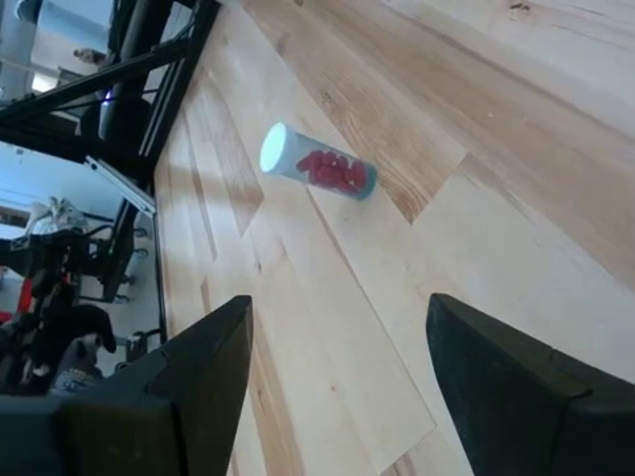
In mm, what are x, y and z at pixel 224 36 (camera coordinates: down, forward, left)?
(-264, 553, 123)

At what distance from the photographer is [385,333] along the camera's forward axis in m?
0.206

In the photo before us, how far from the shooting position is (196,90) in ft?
2.039

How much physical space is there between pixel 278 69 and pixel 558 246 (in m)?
0.305

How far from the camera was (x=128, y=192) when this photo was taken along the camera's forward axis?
726 mm

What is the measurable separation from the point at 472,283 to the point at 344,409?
3.78 inches

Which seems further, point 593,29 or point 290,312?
point 290,312

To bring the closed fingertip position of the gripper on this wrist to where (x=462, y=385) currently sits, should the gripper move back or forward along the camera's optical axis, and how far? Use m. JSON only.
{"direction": "back", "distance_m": 0.023}

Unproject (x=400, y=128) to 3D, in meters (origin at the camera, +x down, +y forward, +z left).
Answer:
(-0.058, 0.229, -0.043)

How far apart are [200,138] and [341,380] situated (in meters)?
0.417

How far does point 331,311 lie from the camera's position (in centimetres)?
24.5

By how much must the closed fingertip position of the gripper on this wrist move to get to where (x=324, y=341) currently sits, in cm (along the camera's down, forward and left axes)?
(4.0, 13.4, 0.1)

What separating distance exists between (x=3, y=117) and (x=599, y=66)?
75.2 centimetres

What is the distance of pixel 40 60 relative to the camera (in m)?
3.212

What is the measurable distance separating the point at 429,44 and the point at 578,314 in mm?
153

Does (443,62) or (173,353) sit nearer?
(173,353)

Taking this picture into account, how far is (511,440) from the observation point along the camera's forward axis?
2.79 inches

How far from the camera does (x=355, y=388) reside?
21.5 centimetres

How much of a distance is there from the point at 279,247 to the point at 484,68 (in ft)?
0.582

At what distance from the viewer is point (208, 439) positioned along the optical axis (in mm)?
72

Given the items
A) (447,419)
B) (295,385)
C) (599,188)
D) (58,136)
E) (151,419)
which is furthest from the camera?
(58,136)

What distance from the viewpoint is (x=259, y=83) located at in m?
0.413

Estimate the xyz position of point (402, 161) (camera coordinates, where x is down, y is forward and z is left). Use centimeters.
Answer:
(-3.9, 22.2, -4.3)

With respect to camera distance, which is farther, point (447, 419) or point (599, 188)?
point (447, 419)

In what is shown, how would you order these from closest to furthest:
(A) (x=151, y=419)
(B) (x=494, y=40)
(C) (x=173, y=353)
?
(A) (x=151, y=419), (C) (x=173, y=353), (B) (x=494, y=40)

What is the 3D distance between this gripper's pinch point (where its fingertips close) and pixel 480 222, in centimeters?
9.3

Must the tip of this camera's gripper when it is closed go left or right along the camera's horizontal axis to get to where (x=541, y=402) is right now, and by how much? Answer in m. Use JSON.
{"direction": "right", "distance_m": 0.027}
